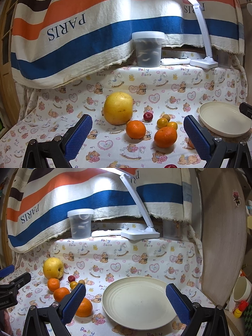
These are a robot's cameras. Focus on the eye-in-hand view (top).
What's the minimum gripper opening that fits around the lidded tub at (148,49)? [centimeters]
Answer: 8 cm.
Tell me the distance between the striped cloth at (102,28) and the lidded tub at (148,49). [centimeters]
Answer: 14 cm.
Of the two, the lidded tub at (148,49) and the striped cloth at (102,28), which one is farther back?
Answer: The lidded tub.
